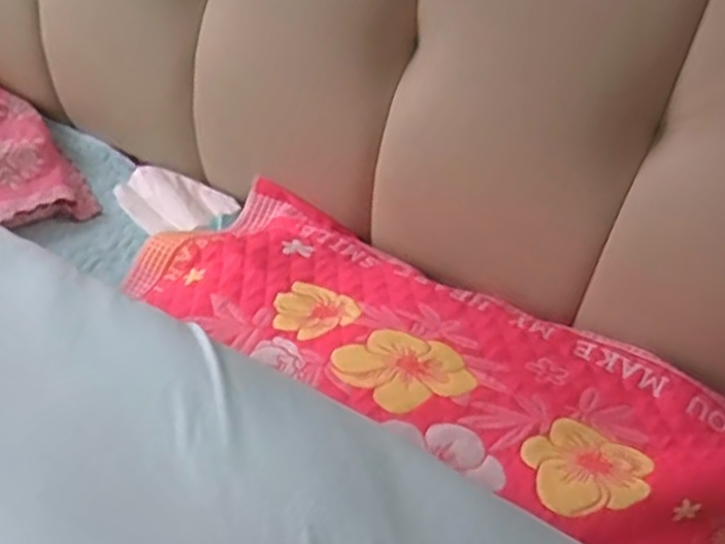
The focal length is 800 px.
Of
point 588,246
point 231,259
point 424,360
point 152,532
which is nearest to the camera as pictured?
point 152,532

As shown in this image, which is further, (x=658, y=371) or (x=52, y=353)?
(x=658, y=371)

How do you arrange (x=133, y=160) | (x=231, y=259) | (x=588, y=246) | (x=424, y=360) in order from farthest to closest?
(x=133, y=160) > (x=588, y=246) > (x=231, y=259) > (x=424, y=360)

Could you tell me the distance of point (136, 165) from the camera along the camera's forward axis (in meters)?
1.220

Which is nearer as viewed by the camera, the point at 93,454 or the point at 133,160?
the point at 93,454

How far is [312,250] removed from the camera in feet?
3.194

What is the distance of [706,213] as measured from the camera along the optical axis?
96.0cm

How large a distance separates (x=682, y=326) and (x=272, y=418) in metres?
0.683

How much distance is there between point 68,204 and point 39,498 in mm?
626

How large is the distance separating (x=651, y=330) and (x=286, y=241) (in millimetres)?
528

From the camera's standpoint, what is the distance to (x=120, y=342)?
69.8cm

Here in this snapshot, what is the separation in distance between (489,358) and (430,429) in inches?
4.66

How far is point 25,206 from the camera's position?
107.1 cm

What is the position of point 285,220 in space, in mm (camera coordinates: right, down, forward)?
(-102, -67, 1048)

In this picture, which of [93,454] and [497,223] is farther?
[497,223]

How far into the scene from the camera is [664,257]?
3.363 ft

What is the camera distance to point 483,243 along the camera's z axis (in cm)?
107.5

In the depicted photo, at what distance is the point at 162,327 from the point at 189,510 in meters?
0.191

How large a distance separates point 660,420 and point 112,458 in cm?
53.7

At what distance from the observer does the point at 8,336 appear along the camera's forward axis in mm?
695

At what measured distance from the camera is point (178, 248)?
966mm

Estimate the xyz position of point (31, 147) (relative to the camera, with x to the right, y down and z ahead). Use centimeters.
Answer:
(-49.0, -18.4, 117.4)

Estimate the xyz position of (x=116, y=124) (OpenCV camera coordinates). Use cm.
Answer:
(-38.1, -22.7, 123.0)
